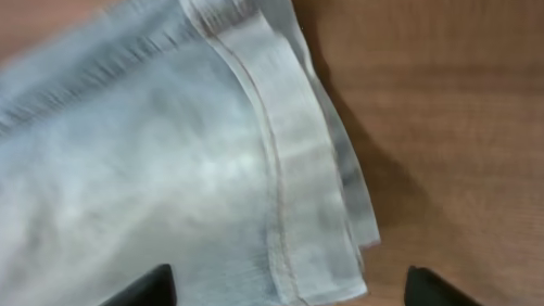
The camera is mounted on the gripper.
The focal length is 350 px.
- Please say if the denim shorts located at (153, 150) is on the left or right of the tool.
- left
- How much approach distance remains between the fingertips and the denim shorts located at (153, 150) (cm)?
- 12.7 centimetres
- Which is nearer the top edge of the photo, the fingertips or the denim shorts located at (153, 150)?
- the denim shorts located at (153, 150)
